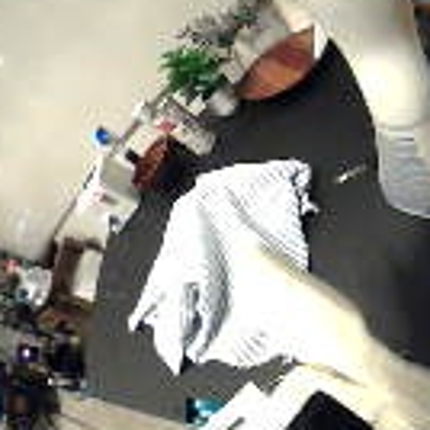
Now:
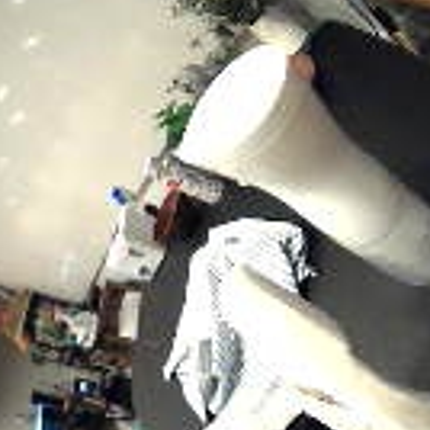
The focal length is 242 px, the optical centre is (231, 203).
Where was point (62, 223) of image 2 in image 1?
[30, 166]
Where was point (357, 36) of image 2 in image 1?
hidden
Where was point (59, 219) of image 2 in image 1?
[28, 162]
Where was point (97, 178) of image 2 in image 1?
[78, 123]
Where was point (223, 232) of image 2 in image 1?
[216, 173]
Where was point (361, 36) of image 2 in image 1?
hidden
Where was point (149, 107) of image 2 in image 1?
[150, 53]
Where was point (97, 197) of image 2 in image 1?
[74, 144]
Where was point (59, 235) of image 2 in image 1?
[24, 180]
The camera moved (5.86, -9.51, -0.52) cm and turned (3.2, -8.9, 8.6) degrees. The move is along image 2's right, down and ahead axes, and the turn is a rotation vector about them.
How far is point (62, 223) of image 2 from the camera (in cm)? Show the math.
In image 1: (30, 166)
Lens distortion: too large to triangulate
Estimated depth ≈ 119.5 cm
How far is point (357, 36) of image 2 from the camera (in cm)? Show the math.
In image 1: hidden, so can't triangulate
Estimated depth ≈ 41.8 cm
